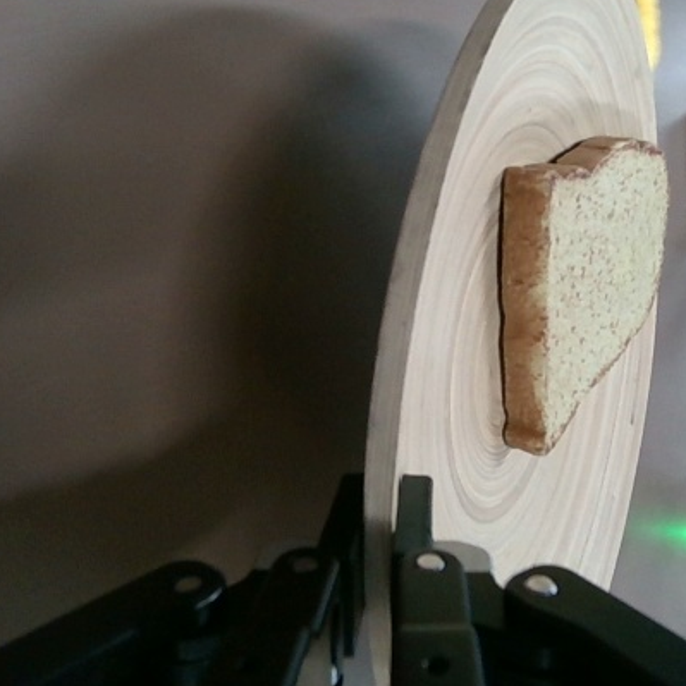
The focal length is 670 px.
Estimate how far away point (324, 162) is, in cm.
25.6
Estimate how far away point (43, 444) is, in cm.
16.2
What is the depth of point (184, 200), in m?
0.20
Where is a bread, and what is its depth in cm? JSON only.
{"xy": [583, 282], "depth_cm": 26.9}
